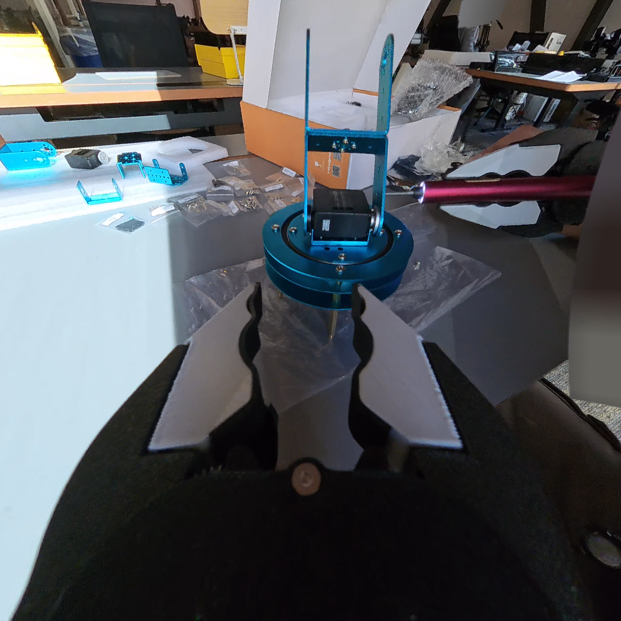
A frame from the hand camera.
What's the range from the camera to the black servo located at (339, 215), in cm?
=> 18.1 centimetres.
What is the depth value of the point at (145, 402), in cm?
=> 7.1 centimetres.
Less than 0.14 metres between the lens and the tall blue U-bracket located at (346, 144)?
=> Nope.
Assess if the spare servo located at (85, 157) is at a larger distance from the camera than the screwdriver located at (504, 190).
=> Yep.
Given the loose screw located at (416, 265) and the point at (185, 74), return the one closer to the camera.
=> The loose screw located at (416, 265).
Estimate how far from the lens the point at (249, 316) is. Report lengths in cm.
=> 10.5 centimetres.
